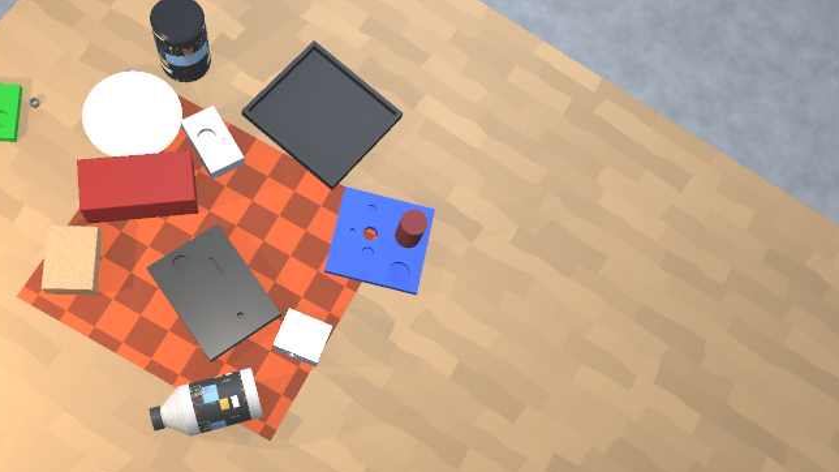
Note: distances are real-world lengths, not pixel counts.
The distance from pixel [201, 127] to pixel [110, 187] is 16.1 centimeters.
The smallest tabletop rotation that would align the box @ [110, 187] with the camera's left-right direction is 9°.
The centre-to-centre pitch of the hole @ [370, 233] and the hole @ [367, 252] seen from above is 3.0 centimeters.
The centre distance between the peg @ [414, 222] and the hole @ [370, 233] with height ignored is 5.4 centimeters.
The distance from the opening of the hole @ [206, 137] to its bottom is 0.8 centimeters.
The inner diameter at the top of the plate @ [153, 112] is 13.8 centimeters.
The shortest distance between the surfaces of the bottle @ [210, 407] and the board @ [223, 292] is 3.0 centimeters.
